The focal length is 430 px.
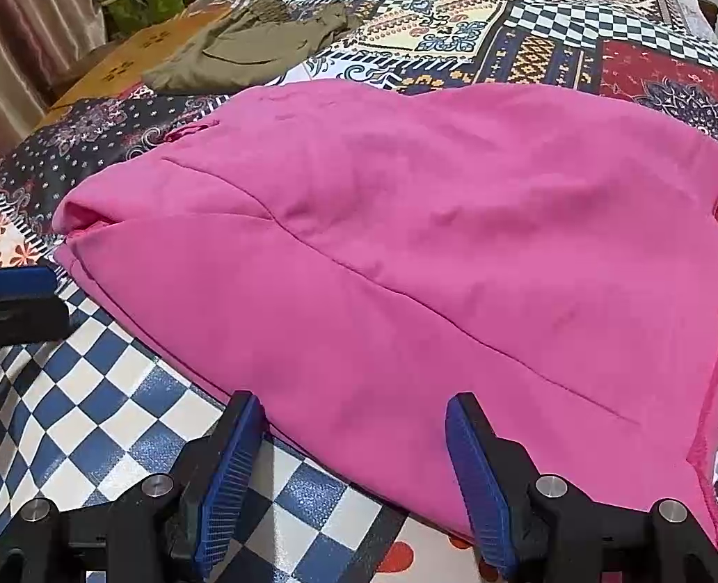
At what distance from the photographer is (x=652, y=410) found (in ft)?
0.355

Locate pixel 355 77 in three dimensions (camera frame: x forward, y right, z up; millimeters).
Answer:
(319, -2, 173)

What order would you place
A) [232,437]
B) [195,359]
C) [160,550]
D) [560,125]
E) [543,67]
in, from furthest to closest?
[543,67] > [560,125] > [195,359] > [232,437] > [160,550]

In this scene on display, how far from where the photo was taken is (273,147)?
0.563 feet

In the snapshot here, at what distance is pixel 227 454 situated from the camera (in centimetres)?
8.7

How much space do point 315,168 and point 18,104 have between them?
66.60 inches

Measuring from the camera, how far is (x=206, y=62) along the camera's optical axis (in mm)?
414

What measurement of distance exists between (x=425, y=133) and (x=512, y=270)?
8.1 cm

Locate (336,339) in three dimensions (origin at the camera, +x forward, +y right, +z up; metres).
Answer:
(0.124, -0.007, -0.014)

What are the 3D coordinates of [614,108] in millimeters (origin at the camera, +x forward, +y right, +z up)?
(191, 141, 101)

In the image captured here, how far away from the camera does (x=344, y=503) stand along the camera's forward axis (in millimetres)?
102

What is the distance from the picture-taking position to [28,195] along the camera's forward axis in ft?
1.087

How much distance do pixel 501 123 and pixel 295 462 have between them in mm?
177

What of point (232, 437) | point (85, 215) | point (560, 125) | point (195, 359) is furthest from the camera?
point (560, 125)

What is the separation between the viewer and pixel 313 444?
11.0cm

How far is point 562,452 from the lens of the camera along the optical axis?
0.340 feet

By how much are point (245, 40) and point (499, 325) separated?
0.475 metres

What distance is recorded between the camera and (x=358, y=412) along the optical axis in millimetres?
114

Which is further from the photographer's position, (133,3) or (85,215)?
(133,3)

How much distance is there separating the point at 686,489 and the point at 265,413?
12.8cm

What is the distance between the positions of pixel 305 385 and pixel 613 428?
0.092m

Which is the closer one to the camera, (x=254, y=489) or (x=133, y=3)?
(x=254, y=489)
